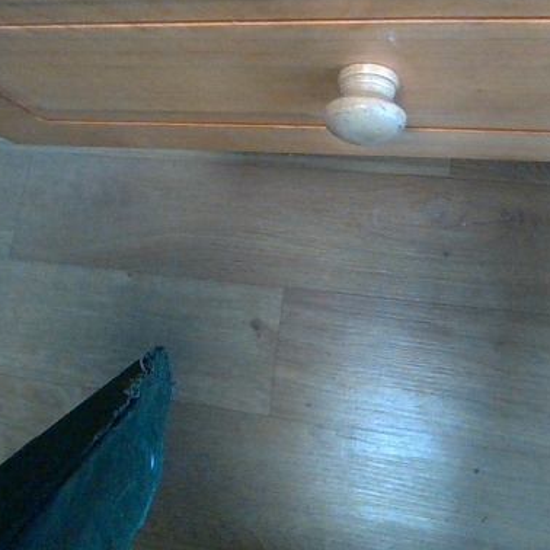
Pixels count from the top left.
Wrist camera up/down from the gripper axis toward the round knob @ <364, 105>:
up
jaw tips to the round knob @ <364, 105> forward along the gripper's pointing direction (cm):
8
